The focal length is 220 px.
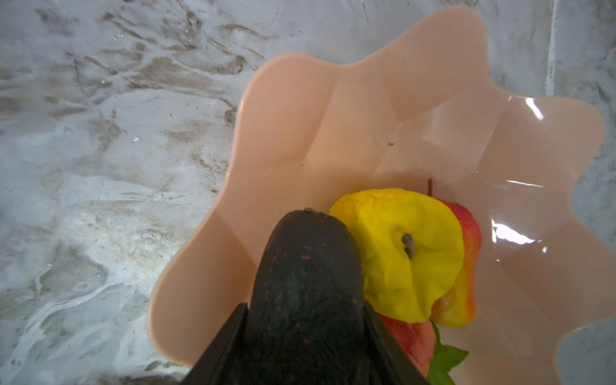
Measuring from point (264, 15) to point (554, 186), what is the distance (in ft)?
0.707

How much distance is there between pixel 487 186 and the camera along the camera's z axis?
0.155 m

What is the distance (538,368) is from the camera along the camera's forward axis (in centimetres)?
14.0

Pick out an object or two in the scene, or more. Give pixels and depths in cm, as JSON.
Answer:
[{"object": "yellow fruit", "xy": [406, 253], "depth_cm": 10.0}, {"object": "avocado", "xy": [306, 260], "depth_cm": 7.5}, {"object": "fruit bowl", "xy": [333, 110], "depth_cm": 11.3}, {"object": "red strawberry", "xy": [413, 336], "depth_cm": 11.4}]

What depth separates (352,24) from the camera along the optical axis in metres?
0.160

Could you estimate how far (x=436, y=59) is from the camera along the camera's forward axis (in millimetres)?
110

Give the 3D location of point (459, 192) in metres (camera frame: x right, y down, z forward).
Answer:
(0.117, 0.002, 0.161)

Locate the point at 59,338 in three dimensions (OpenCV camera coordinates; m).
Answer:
(-0.151, 0.087, 0.133)

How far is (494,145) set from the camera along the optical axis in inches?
5.51

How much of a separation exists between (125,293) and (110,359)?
41 mm

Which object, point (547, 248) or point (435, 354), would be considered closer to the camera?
point (435, 354)

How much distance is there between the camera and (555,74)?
196mm

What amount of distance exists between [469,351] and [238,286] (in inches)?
6.65

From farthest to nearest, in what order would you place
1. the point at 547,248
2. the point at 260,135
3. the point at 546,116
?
the point at 547,248 > the point at 546,116 > the point at 260,135

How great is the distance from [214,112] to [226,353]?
0.421 feet

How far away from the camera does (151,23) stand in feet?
0.444

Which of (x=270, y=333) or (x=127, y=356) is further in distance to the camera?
(x=127, y=356)

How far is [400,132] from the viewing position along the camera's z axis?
143mm
